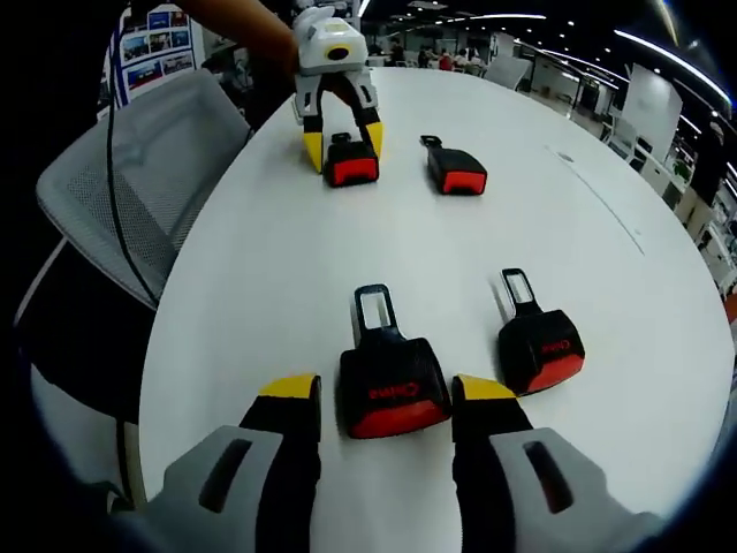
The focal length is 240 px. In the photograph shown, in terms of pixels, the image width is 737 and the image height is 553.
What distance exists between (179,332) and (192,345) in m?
0.021

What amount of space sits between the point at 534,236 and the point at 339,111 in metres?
0.443

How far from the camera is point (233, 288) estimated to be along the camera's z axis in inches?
6.36

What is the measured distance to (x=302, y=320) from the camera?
0.148 meters

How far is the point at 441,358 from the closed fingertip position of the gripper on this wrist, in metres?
0.037

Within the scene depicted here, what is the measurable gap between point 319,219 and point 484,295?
0.148 metres

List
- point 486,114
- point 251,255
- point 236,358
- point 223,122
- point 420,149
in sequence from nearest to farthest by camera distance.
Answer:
1. point 236,358
2. point 251,255
3. point 420,149
4. point 223,122
5. point 486,114

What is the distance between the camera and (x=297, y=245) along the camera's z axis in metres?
0.188

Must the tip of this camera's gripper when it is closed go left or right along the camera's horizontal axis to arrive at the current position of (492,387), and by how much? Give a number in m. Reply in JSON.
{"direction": "right", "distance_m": 0.045}

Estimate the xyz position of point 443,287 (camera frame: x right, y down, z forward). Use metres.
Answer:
(0.047, 0.012, 0.164)

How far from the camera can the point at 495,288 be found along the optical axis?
0.163 meters

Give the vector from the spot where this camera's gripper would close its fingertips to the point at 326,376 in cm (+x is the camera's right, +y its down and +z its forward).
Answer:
(-3.2, -0.2, 0.2)

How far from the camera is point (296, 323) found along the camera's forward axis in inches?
5.79

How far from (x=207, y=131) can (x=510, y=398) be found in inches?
20.94

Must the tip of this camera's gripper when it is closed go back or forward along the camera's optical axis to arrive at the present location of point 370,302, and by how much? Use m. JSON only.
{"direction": "forward", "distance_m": 0.028}

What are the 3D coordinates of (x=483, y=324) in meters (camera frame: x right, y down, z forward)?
(0.071, 0.036, 0.147)

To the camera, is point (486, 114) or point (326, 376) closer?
point (326, 376)

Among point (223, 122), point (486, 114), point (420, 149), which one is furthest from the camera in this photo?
point (486, 114)

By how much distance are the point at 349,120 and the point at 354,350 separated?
412mm

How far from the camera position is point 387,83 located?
0.681 m

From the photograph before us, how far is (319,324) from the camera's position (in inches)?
5.79

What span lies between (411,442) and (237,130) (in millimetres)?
568

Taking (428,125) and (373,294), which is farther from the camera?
(428,125)

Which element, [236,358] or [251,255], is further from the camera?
[251,255]

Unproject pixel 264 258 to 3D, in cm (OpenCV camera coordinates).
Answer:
(-8.9, -0.9, 18.0)

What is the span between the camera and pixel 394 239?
0.192 m

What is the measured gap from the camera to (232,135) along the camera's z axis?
0.374 m
